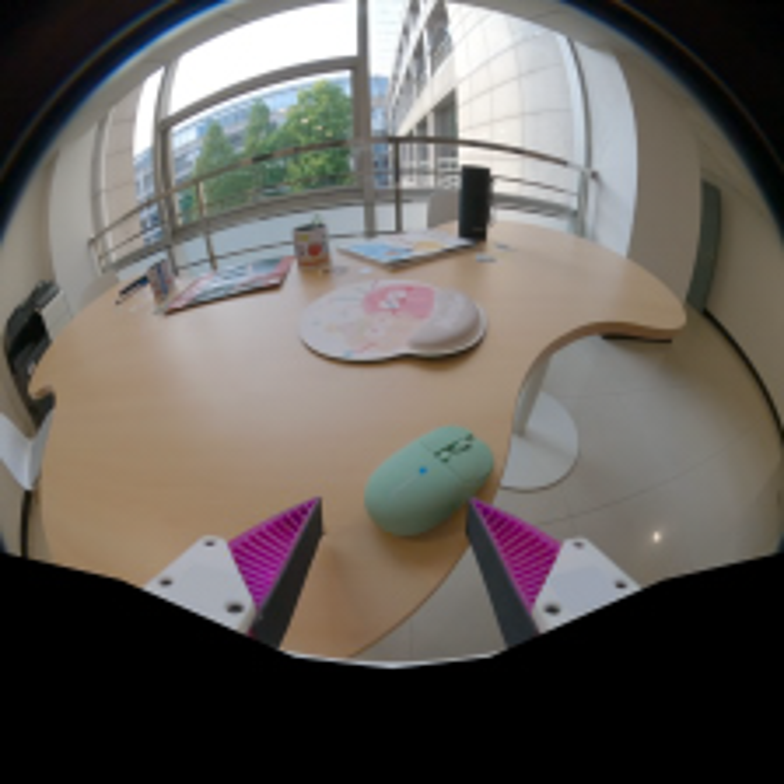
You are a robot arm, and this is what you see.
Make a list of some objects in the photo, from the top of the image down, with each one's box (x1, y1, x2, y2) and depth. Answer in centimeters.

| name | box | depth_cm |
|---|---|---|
| black speaker | [458, 164, 490, 242] | 65.9 |
| magazine | [340, 231, 476, 266] | 62.2 |
| magazine | [164, 256, 294, 312] | 55.5 |
| pink mouse pad | [301, 280, 486, 360] | 39.2 |
| green computer mouse | [364, 427, 494, 536] | 18.8 |

